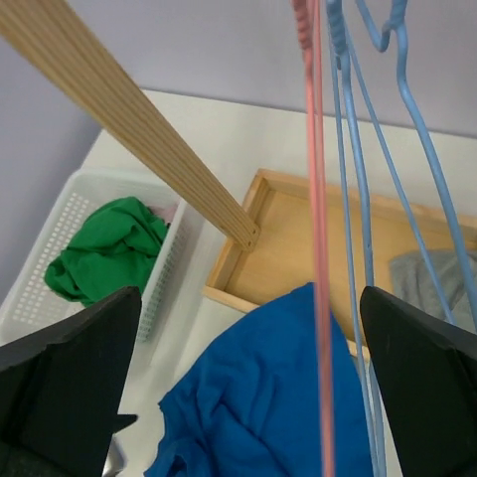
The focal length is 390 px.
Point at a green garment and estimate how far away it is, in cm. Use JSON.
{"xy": [109, 255], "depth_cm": 63.2}
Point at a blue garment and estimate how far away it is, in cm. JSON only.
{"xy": [242, 411], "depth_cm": 56.8}
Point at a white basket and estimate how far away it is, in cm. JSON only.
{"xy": [37, 307], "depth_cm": 69.1}
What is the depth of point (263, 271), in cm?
65.1
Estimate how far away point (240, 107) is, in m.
0.803
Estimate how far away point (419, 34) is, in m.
0.500
